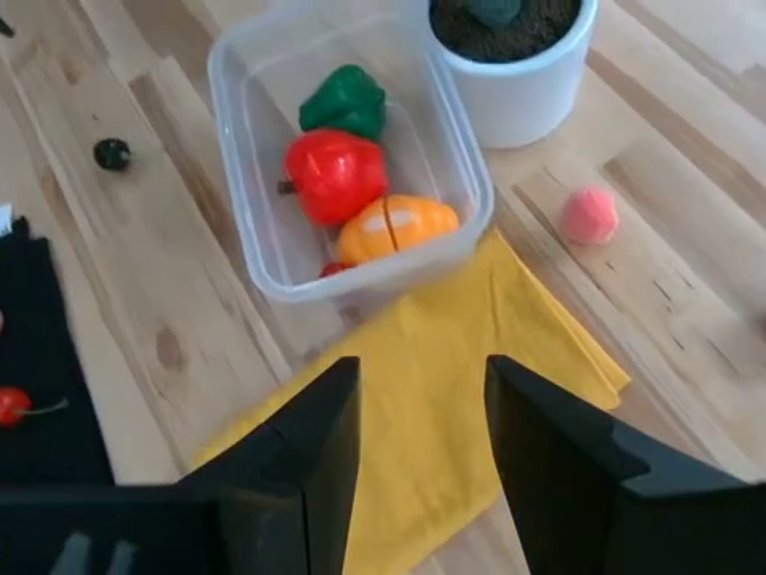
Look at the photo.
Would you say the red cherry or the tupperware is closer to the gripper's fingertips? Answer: The tupperware
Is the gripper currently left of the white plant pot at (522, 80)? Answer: Yes
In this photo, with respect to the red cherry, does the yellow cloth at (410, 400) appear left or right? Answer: Right
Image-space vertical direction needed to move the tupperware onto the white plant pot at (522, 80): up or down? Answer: Up
